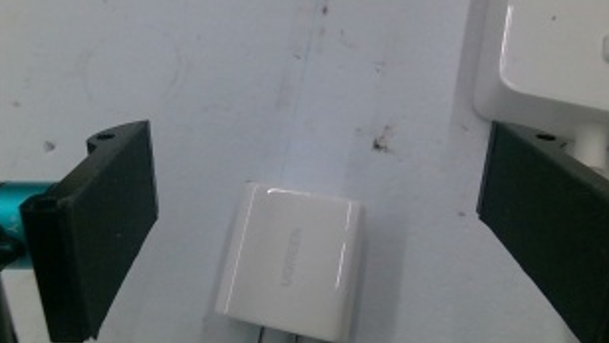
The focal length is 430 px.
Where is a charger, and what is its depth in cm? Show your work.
Position in the image: (286, 286)
Endpoints: (224, 270), (351, 292)
Apparent span = √((351 − 224)² + (292 − 270)²) = 129 px
Physical span ≈ 4.5 cm
Distance from the camera = focal length × physical span ÷ apparent span = 430 × 4.5 ÷ 129 = 15.0 cm
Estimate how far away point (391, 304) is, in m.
0.169
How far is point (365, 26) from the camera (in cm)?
21.1
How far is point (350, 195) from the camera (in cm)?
18.5
